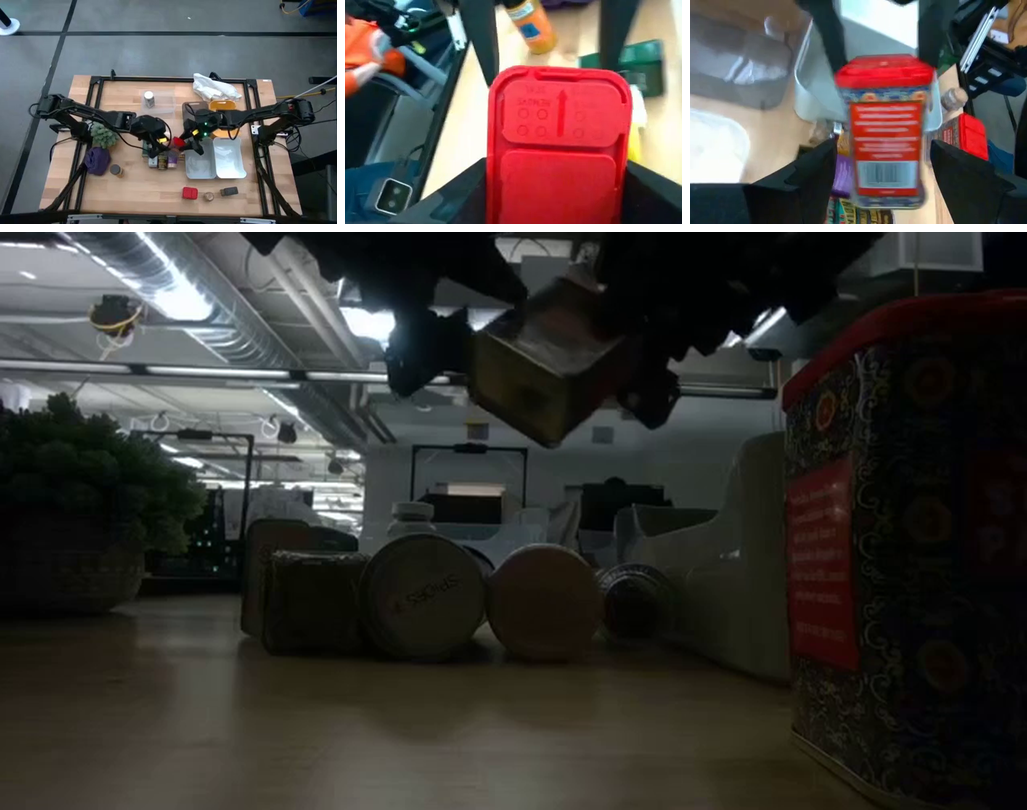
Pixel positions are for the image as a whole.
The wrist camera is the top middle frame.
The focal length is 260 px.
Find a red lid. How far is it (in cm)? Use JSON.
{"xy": [558, 159], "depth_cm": 8.5}
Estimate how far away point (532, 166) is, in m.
0.09
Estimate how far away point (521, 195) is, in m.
0.09
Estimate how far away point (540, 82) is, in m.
0.08
